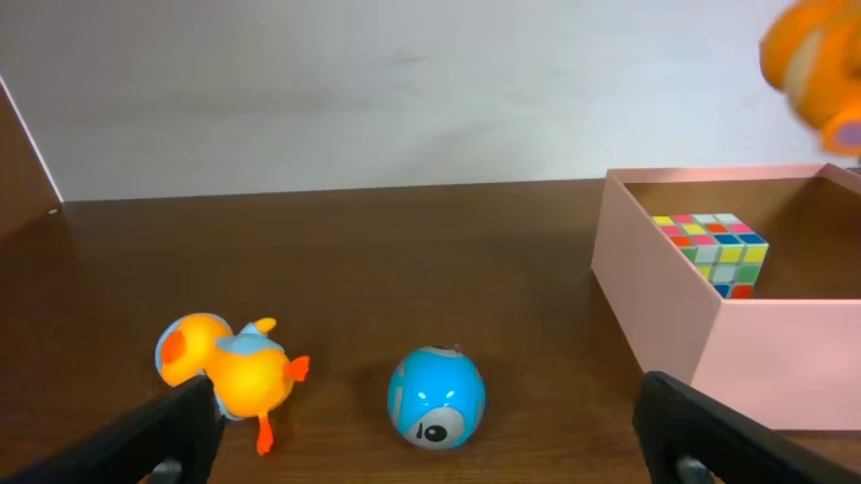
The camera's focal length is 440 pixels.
(1) Which has more distance from the camera: the orange toy @ x=244, y=362 or the cube @ x=713, y=237?
Solution: Of the two, the cube @ x=713, y=237 and the orange toy @ x=244, y=362, the farther is the cube.
(2) Hey, how wide's the ball, in cm?
Solution: The real width of the ball is roughly 5.6 centimetres.
